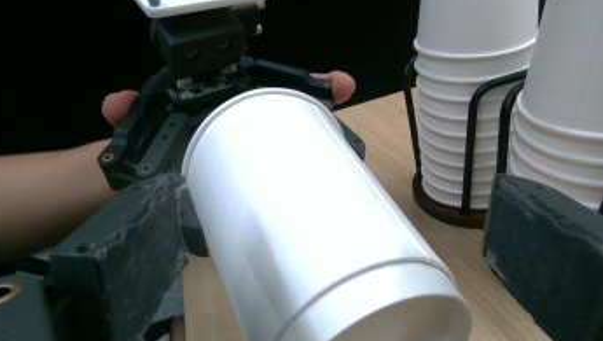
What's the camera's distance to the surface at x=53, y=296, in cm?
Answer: Roughly 6.1 cm.
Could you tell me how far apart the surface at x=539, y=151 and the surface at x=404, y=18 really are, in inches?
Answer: Roughly 33.5 in.
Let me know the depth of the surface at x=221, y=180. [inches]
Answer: Roughly 5.4 in.
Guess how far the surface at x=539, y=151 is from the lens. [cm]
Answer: Roughly 21.5 cm.
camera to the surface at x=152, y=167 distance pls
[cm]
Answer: Roughly 18.3 cm.
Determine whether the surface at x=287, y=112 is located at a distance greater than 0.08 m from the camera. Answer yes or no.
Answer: Yes.
